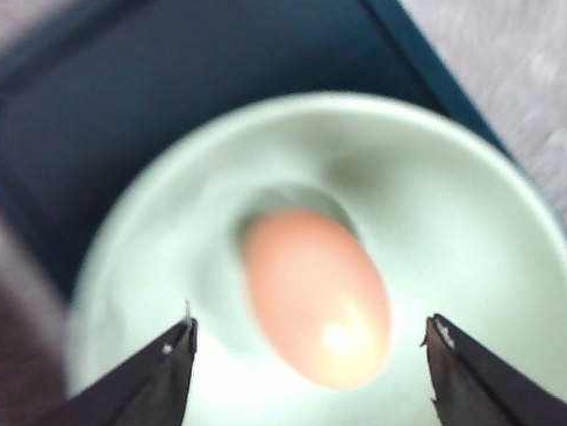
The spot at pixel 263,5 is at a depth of 19.8 cm.
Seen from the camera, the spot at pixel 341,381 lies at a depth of 17.6 cm.
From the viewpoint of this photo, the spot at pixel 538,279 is 15.0 cm away.
